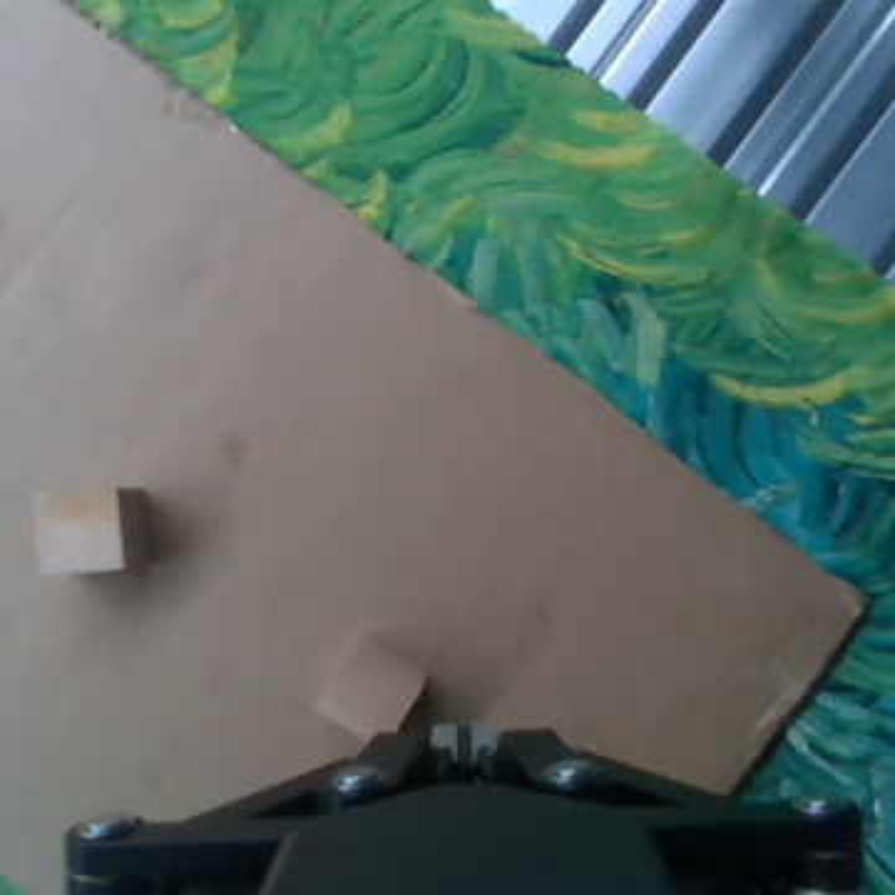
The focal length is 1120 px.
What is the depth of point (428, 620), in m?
0.44
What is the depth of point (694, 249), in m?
0.46
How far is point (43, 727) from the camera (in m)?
0.44
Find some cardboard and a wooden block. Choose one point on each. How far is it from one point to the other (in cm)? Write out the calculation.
Cardboard: at (205, 349), depth ≈ 44.7 cm
Wooden block: at (374, 684), depth ≈ 41.2 cm
Offset in the image plane ≈ 14.4 cm
Depth offset = 44.7 - 41.2 = 3.5 cm
Total distance = √(offset in the image plane² + depth offset²) = √(14.4² + 3.5²) = 14.8 cm
